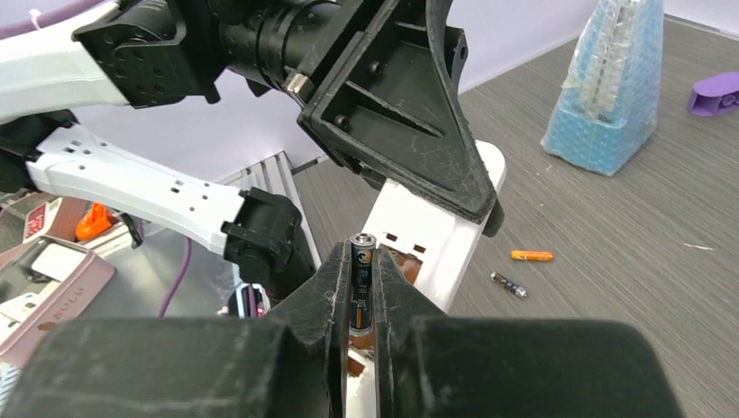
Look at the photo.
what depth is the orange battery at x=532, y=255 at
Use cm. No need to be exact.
Maybe 44 centimetres.

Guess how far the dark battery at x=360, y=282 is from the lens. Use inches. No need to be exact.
Close to 5 inches.

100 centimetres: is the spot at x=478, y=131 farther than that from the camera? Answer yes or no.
no

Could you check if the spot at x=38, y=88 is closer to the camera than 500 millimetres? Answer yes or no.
yes

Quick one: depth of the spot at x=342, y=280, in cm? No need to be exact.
Roughly 10 centimetres.

